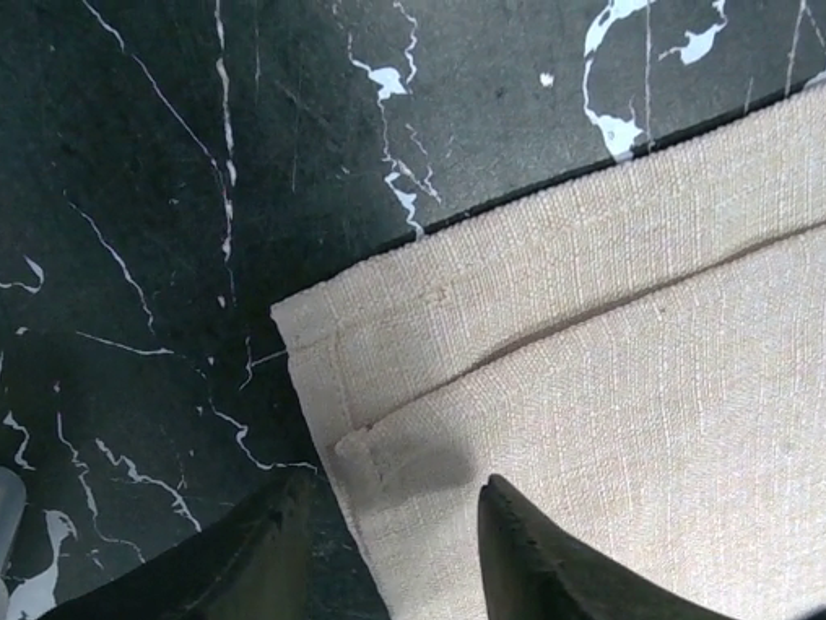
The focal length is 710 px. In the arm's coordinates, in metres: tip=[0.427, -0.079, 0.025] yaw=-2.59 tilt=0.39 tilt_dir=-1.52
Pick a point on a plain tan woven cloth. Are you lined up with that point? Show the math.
Plain tan woven cloth: at (756, 340)
Where the gripper would land: (383, 456)
Offset right in the image ~ 0.087 m
Offset up in the image ~ 0.021 m
Image right, in the arm's axes = (cos(yaw), sin(yaw)) = (cos(-2.59), sin(-2.59)) = (-0.852, -0.524)
Image up, in the arm's axes = (-sin(yaw), cos(yaw)) = (0.524, -0.852)
Move = offset right * image right + offset up * image up = 0.087 * (-0.852, -0.524) + 0.021 * (0.524, -0.852) = (-0.063, -0.063) m
Goal = tip + move = (0.427, -0.079) + (-0.063, -0.063) = (0.364, -0.142) m
Distance to move = sqrt((-0.063)**2 + (-0.063)**2) = 0.089 m
Lined up (within 0.02 m)? 0.089 >= 0.02, so no
